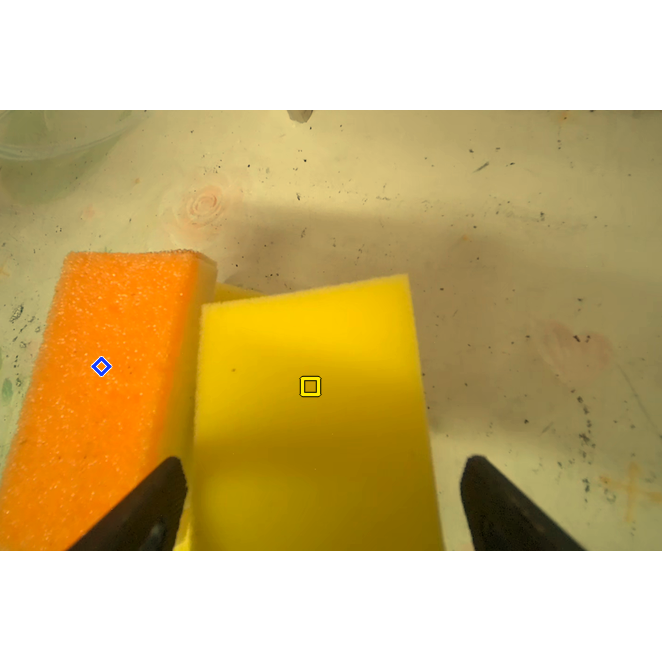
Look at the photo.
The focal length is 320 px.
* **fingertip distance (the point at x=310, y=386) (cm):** 2.5
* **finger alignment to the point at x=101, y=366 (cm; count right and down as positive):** -9.3, -0.4
